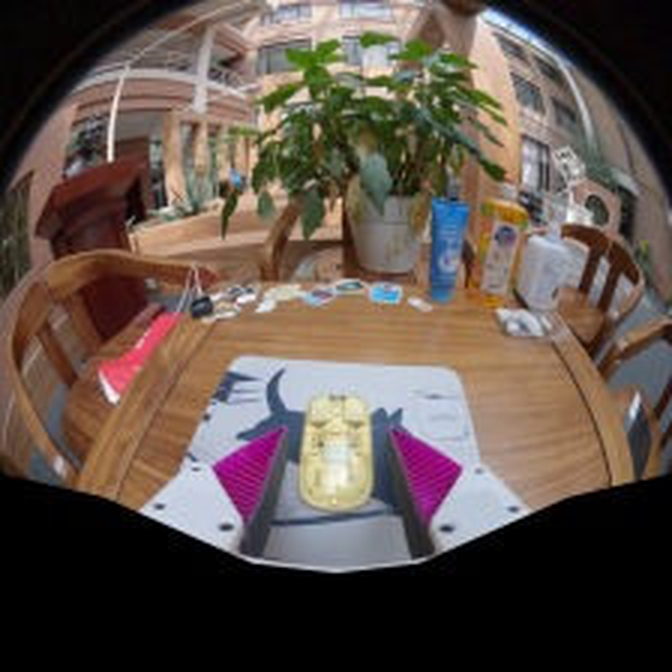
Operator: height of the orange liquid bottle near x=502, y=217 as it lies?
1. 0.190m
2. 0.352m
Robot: 1. 0.190m
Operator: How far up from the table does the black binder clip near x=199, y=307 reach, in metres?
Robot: 0.017m
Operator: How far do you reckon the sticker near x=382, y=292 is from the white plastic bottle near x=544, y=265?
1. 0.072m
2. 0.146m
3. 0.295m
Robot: 3. 0.295m
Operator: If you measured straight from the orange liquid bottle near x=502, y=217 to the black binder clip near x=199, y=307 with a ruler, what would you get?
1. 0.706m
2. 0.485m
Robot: 2. 0.485m
